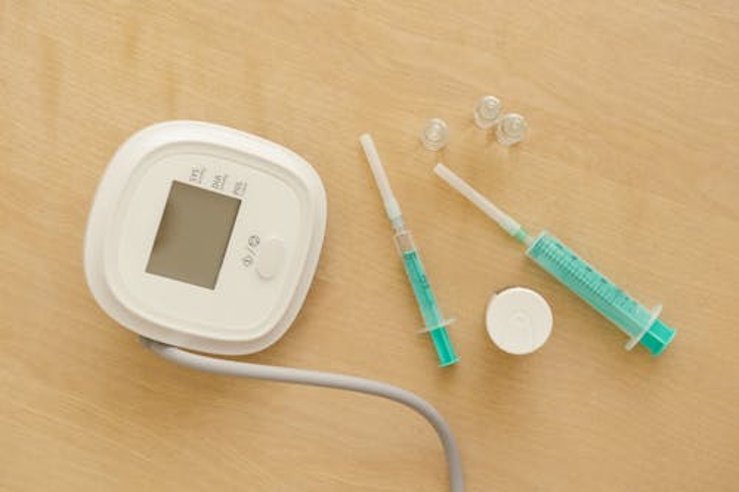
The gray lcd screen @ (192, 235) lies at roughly 57.9 cm from the camera.
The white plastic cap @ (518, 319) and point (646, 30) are 17.0 cm apart.
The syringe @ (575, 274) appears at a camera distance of 59.7 cm.
